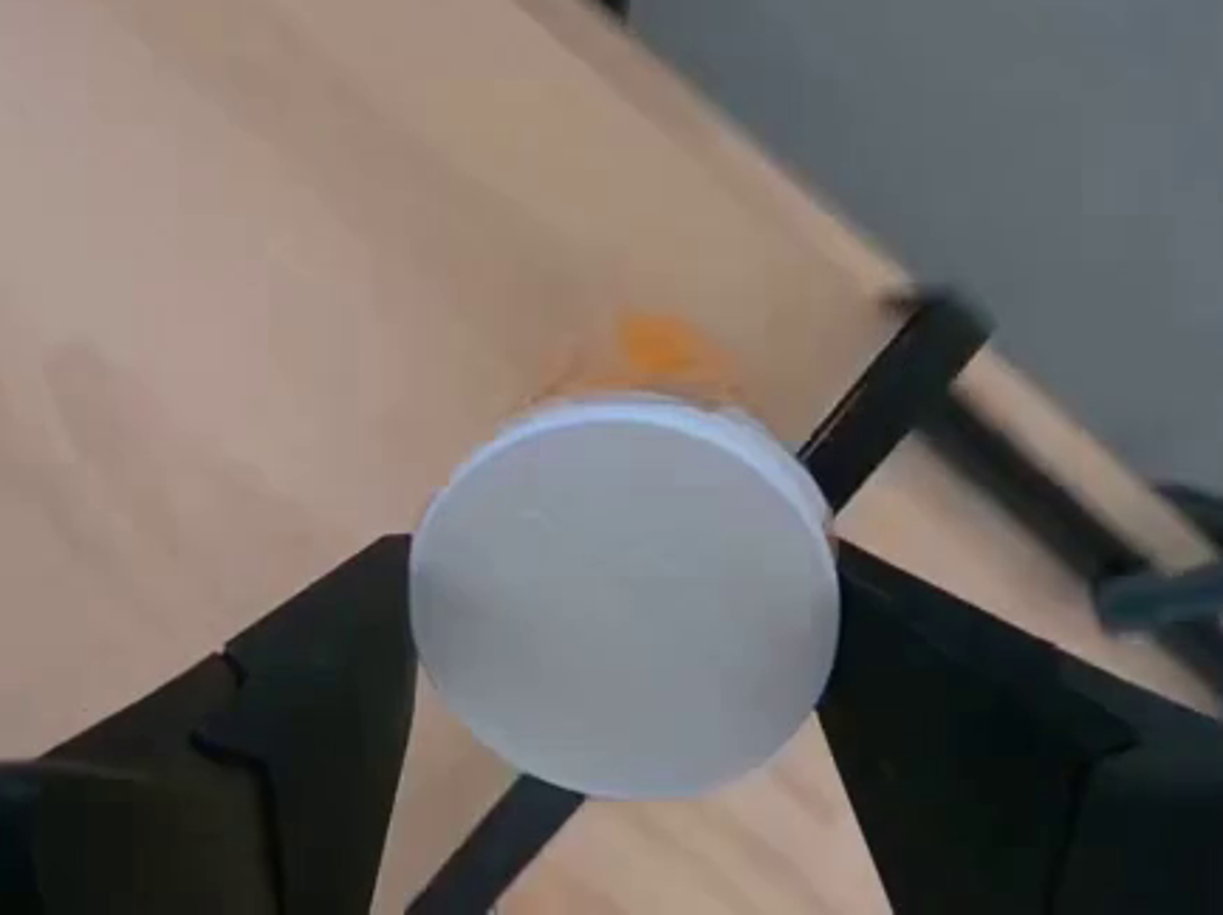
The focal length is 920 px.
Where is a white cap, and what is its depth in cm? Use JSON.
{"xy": [625, 591], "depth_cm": 9.5}
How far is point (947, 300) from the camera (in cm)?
16.9
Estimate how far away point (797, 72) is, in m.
1.140
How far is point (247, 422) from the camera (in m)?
0.206
